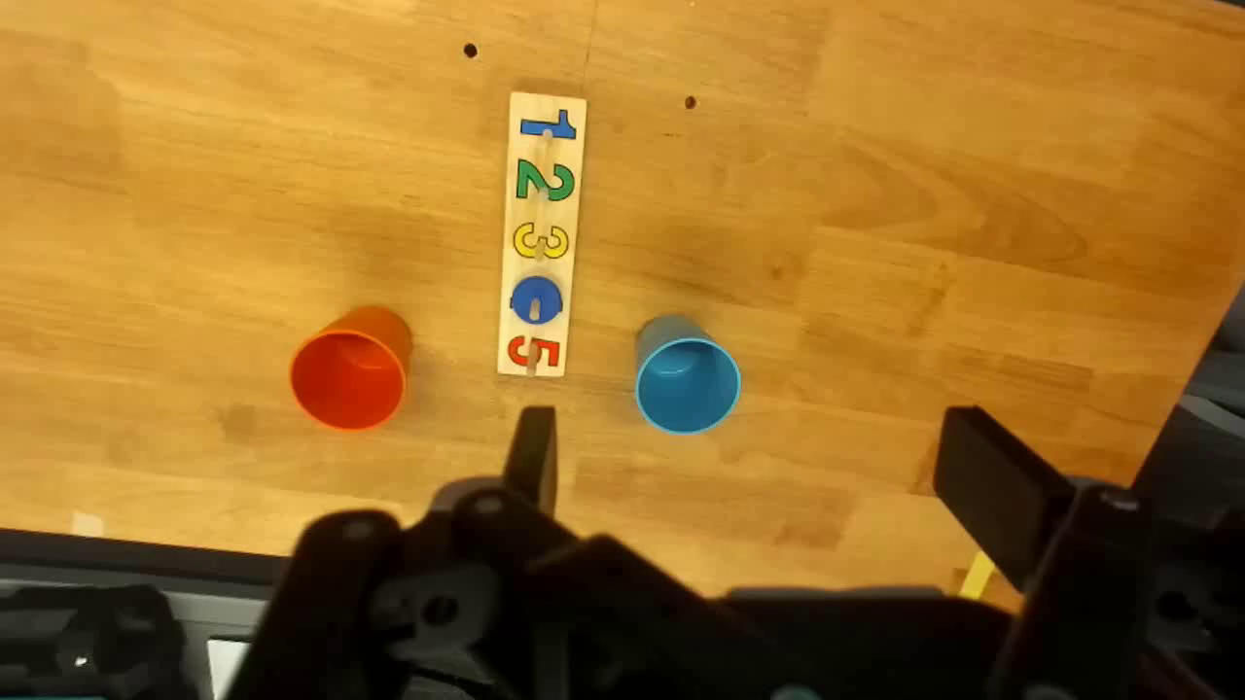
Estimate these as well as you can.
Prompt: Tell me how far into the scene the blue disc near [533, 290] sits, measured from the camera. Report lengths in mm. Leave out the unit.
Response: 558

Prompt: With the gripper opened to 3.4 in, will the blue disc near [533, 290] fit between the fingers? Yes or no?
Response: Yes

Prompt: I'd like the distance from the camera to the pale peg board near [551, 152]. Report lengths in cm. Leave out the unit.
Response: 52.5

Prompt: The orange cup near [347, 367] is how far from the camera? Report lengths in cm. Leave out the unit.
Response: 56.0

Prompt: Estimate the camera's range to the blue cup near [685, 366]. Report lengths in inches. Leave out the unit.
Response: 23.7

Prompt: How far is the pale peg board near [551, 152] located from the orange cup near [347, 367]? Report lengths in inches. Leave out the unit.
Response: 9.1

